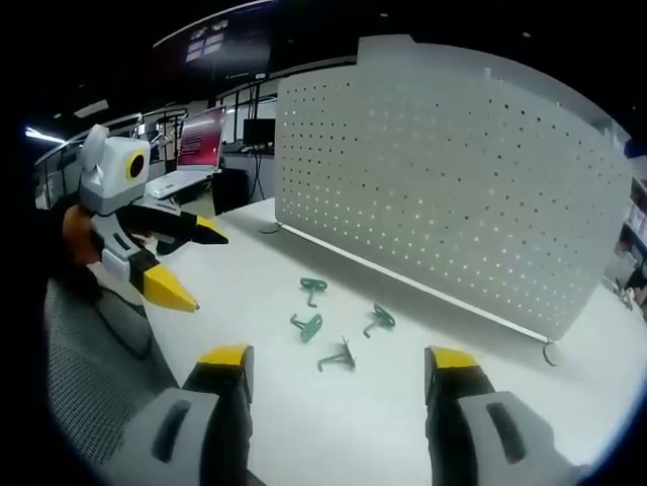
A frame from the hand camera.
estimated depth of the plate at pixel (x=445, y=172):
268 mm
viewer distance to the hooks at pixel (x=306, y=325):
256 mm
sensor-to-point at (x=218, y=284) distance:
331 mm
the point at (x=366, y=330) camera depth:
279 mm
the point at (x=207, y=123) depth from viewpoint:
590 mm
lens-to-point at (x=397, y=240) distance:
358 mm
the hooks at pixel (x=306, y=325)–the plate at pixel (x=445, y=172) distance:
285 mm
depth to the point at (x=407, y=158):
293 mm
